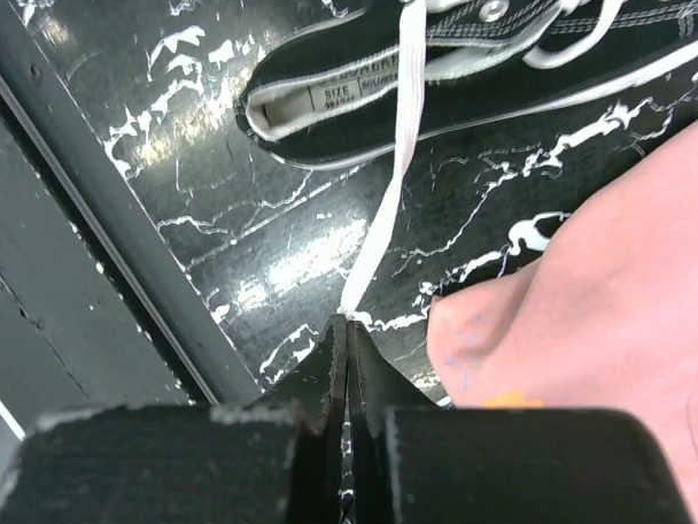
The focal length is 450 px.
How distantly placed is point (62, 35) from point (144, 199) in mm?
96

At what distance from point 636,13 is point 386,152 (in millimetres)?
119

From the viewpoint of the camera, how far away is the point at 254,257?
0.846 ft

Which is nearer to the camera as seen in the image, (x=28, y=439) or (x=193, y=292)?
(x=28, y=439)

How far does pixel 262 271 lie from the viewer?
0.259 meters

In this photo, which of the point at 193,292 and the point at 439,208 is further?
the point at 193,292

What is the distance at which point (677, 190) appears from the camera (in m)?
0.201

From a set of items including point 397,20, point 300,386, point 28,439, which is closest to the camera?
point 28,439

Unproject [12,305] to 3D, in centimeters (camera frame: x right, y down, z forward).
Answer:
(-21.1, 2.7, 27.9)

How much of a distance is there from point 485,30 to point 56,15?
0.749 ft

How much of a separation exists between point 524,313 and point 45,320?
0.929 feet

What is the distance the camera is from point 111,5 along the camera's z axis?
9.37 inches

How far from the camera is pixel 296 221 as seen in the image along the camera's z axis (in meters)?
0.250

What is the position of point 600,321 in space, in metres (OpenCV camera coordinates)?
(0.121, 0.028, 0.214)

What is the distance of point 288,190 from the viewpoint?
0.810 feet

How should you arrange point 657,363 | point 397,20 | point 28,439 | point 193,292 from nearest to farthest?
point 28,439
point 397,20
point 657,363
point 193,292

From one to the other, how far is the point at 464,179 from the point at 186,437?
0.723 ft

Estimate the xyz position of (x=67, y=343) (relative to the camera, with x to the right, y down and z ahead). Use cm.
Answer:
(-17.8, 5.1, 28.2)

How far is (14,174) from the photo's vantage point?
0.263 metres

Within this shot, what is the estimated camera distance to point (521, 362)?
22.3 cm

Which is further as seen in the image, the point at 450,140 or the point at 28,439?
the point at 450,140

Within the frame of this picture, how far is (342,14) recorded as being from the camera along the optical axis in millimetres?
224

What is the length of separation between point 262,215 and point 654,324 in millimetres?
207
